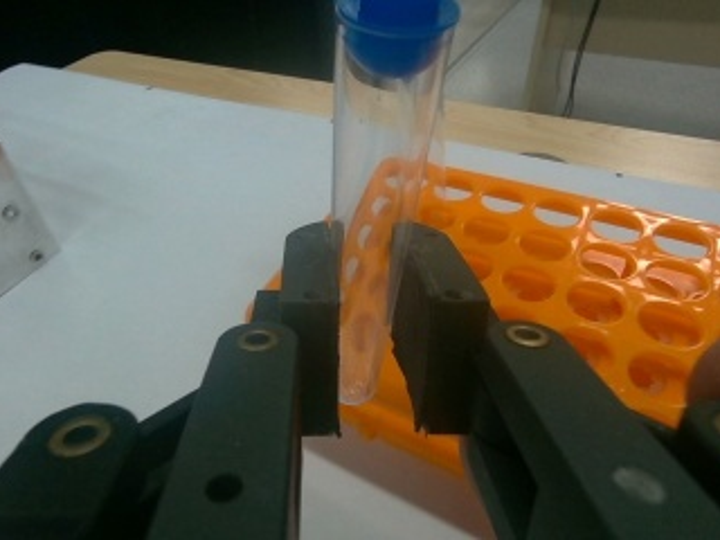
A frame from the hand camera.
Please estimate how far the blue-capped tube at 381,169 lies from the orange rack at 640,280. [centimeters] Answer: 15.3 centimeters.
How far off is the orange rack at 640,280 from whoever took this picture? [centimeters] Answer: 18.1 centimeters.
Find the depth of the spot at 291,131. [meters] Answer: 0.373 meters.
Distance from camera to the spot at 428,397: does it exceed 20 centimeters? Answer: No.
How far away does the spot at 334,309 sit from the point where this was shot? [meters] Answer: 0.072 meters.
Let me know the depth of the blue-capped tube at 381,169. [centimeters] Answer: 6.4 centimeters.
